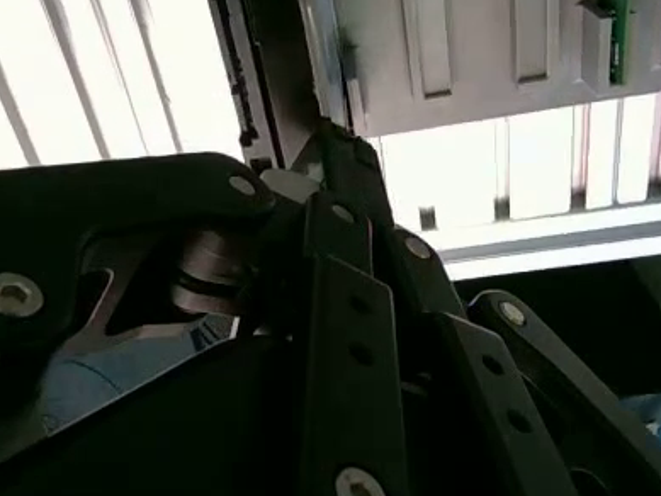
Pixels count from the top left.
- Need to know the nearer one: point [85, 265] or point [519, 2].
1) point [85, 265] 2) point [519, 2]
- 1
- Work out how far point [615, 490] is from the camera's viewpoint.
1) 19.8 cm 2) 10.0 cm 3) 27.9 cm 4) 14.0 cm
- 2
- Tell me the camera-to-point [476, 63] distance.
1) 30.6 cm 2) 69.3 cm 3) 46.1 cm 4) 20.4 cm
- 1
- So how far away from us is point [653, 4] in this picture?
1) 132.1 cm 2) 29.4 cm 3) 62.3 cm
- 2
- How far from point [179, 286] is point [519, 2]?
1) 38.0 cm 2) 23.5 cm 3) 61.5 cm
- 2
